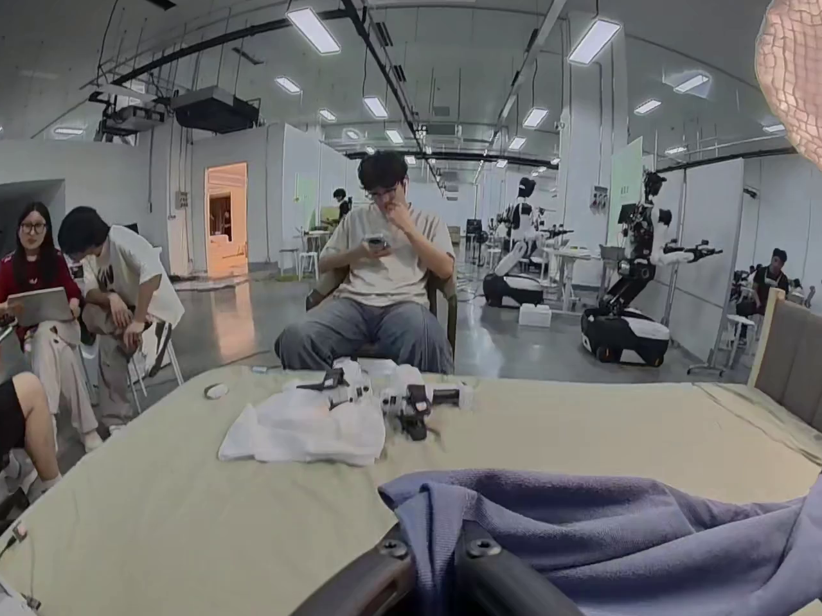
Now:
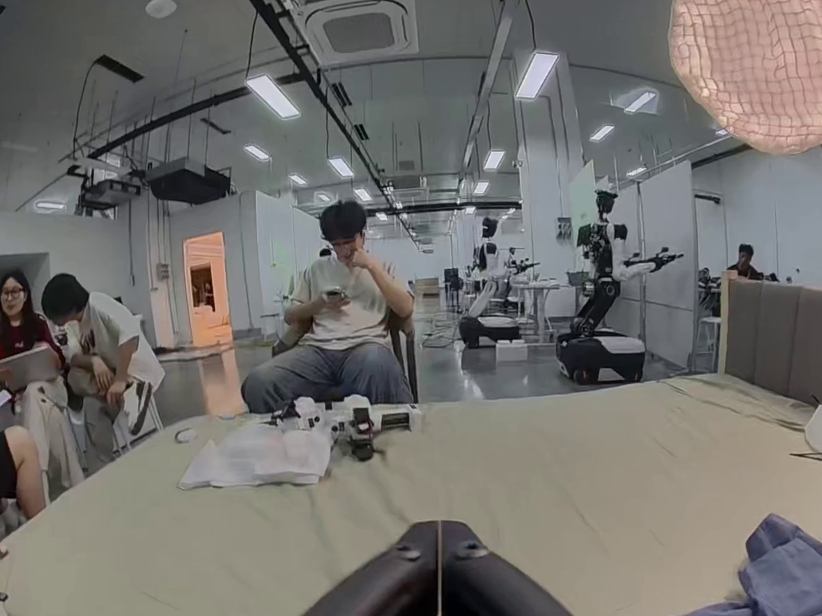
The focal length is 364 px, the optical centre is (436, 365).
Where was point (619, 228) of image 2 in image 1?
[664, 214]
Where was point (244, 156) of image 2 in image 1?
[275, 88]
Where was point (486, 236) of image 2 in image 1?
[522, 196]
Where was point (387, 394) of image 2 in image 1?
[431, 362]
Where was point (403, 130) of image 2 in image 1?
[444, 76]
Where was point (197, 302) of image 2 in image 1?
[214, 230]
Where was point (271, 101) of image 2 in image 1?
[311, 35]
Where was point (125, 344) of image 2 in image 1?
[147, 283]
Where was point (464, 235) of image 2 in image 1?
[491, 187]
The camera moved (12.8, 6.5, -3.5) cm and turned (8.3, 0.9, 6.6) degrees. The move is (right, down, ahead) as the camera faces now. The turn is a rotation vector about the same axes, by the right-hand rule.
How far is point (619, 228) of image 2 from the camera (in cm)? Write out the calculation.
Match in image 1: (664, 214)
Lens distortion: too large to triangulate
Depth ≈ 234.1 cm
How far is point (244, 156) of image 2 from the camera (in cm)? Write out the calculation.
Match in image 1: (275, 88)
Lens distortion: too large to triangulate
Depth ≈ 610.0 cm
